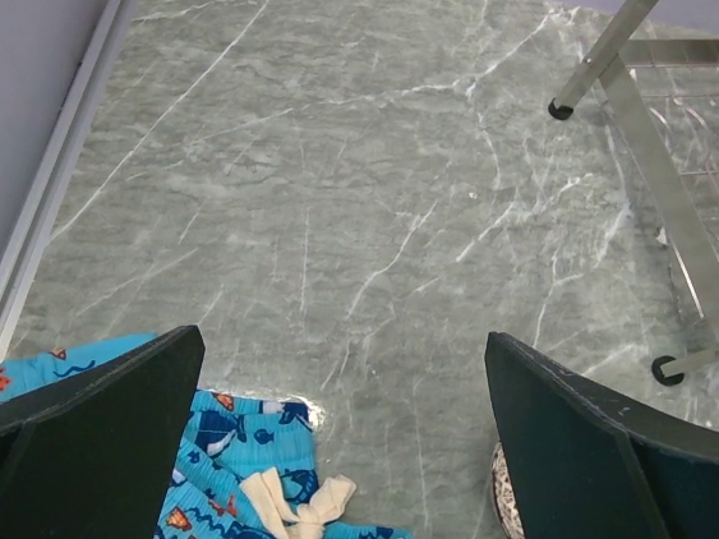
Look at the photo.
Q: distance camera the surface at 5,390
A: The surface at 5,390 sits about 0.301 m away.
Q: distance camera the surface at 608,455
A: The surface at 608,455 sits about 0.074 m away.
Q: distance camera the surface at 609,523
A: The surface at 609,523 sits about 0.074 m away.
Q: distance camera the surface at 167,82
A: The surface at 167,82 sits about 0.438 m away.
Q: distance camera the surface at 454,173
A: The surface at 454,173 sits about 0.441 m away.
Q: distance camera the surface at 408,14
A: The surface at 408,14 sits about 0.514 m away.
